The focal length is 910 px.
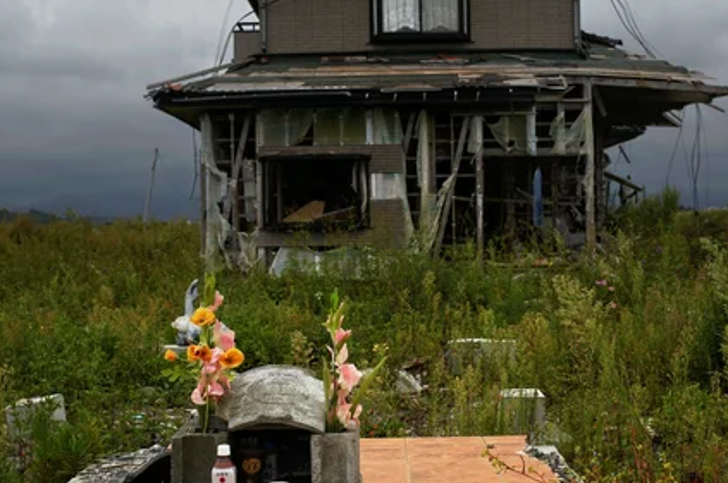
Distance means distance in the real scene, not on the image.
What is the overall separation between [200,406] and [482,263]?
362 inches

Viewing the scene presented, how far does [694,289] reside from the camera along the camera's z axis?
10.5 metres

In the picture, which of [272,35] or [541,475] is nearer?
[541,475]

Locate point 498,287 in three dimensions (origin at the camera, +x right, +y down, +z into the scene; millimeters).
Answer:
(1767, 611, 11896)

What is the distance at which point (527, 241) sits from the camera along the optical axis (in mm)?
16435

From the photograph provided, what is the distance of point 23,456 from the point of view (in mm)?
6593

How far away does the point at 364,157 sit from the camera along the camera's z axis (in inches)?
607

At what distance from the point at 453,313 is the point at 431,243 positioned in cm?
485

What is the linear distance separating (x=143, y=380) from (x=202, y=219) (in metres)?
7.65

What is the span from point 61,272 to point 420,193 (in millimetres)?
6175

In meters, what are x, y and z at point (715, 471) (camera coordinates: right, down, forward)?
(1.97, 1.29, 5.03)

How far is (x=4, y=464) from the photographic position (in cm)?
616

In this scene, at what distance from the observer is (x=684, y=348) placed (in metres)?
7.38

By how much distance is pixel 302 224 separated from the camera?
1518 centimetres

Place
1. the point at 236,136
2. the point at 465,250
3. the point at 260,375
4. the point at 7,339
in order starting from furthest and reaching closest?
the point at 236,136 > the point at 465,250 > the point at 7,339 > the point at 260,375

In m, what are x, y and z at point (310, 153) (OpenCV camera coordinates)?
(-0.90, -1.48, 15.39)

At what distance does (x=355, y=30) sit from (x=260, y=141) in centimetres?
328

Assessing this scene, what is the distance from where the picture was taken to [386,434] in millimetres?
7203

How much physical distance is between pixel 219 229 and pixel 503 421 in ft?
33.4

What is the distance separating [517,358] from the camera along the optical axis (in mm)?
8247

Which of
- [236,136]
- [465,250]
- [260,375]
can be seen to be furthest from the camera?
[236,136]

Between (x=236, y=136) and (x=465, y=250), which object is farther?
(x=236, y=136)
